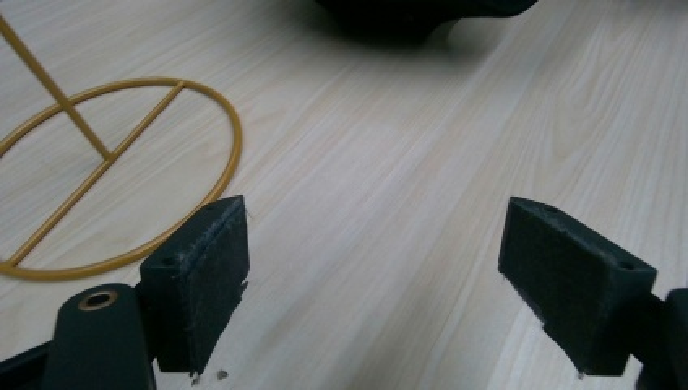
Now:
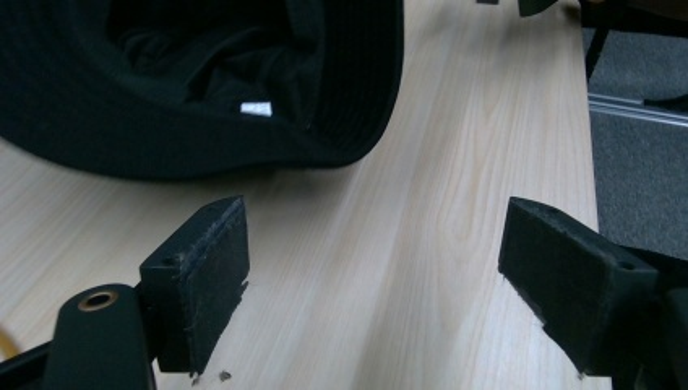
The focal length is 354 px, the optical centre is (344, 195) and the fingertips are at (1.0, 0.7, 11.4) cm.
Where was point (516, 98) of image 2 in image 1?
[645, 29]
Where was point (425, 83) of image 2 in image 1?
[562, 3]
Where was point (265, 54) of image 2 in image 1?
out of view
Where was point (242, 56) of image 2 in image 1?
out of view
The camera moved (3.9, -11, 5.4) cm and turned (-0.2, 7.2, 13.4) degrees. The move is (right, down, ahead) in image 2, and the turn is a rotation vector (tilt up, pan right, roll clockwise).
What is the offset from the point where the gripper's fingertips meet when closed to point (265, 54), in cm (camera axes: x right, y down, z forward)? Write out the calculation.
In image 1: out of view, so can't triangulate
Depth ≈ 28.7 cm
Right of the camera = (x − centre x) × depth ÷ focal length = (265 − 344) × 28.7 ÷ 354 = -6.4 cm
Down from the camera = (y − centre y) × depth ÷ focal length = (54 − 195) × 28.7 ÷ 354 = -11.4 cm
Offset = (right, down, depth) − fingertips = (-6.4, -11.4, 28.7) − (1.0, 0.7, 11.4) = (-7.4, -12.1, 17.3) cm
Between the fingers? no
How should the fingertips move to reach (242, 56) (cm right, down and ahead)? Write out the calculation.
In image 1: out of view, so can't triangulate
Depth ≈ 29.1 cm
Right of the camera = (x − centre x) × depth ÷ focal length = (242 − 344) × 29.1 ÷ 354 = -8.4 cm
Down from the camera = (y − centre y) × depth ÷ focal length = (56 − 195) × 29.1 ÷ 354 = -11.4 cm
Offset = (right, down, depth) − fingertips = (-8.4, -11.4, 29.1) − (1.0, 0.7, 11.4) = (-9.4, -12.1, 17.7) cm
Between the fingers? no
